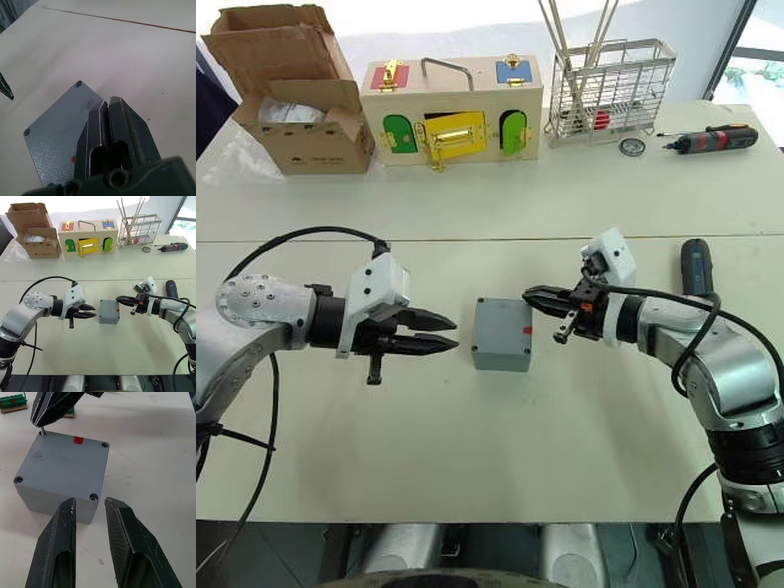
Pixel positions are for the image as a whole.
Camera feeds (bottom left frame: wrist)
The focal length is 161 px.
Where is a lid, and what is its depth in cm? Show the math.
Position in the image: (63, 461)
Edges: (25, 459), (104, 474)
Apparent span = sqrt((104 - 25)^2 + (474 - 459)^2) = 80 px
Physical span: about 7.4 cm
Distance from the camera = focal length * physical span / apparent span = 161 * 7.4 / 80 = 14.9 cm
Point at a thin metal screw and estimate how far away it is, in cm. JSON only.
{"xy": [41, 432], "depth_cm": 16.4}
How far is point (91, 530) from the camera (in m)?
0.173
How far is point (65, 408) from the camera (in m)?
0.154
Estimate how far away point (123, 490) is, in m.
0.199
